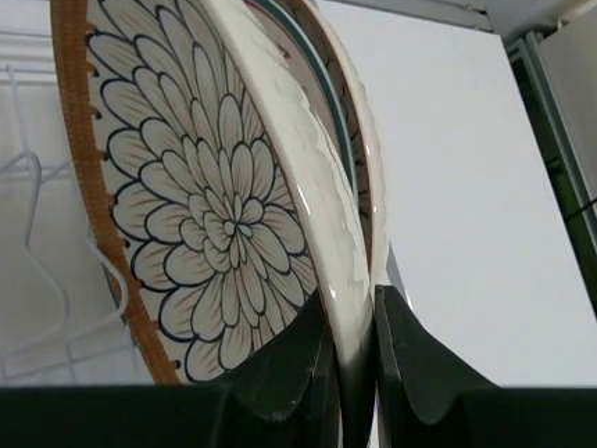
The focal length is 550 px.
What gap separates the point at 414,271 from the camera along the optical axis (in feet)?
1.546

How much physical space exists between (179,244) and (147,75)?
68mm

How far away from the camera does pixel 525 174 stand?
606mm

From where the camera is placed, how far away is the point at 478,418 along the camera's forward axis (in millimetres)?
34

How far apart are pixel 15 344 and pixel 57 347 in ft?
0.066

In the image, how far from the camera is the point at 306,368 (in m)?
0.089

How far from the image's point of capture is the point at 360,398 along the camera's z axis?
108mm

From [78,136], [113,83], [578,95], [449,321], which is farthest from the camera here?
[578,95]

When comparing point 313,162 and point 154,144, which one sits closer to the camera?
point 313,162

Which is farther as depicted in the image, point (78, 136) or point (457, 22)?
point (457, 22)

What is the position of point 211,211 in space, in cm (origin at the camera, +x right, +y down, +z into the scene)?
(-3.2, -0.5, 20.9)

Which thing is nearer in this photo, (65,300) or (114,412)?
(114,412)

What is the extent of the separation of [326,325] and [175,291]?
0.143 meters

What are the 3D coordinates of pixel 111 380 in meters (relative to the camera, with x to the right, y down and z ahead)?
(-0.106, 0.090, 0.326)

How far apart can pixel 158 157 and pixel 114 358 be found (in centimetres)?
15.9

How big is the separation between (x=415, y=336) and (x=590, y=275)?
2.685ft

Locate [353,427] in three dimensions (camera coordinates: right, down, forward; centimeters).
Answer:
(1.1, 4.0, 10.6)

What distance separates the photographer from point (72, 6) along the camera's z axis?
0.667 feet

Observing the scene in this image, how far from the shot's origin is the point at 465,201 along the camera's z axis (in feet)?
1.755

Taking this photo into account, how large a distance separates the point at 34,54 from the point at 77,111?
0.514 feet

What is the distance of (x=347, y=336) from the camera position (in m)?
0.105

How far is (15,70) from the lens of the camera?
13.95 inches

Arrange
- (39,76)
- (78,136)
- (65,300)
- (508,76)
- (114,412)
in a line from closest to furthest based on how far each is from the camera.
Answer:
(114,412) → (78,136) → (65,300) → (39,76) → (508,76)
